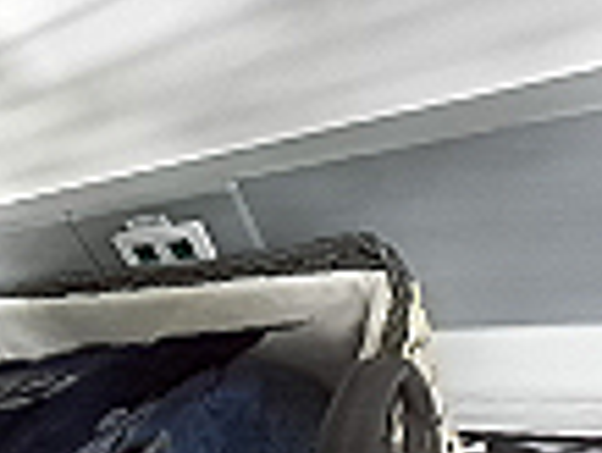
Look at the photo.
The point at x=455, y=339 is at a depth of 14.0 in.
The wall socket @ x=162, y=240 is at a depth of 11.4 in.
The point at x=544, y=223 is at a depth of 9.2 in.
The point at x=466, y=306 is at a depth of 10.9 in.
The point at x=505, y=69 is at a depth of 9.4 in.
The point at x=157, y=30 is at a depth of 10.4 in.
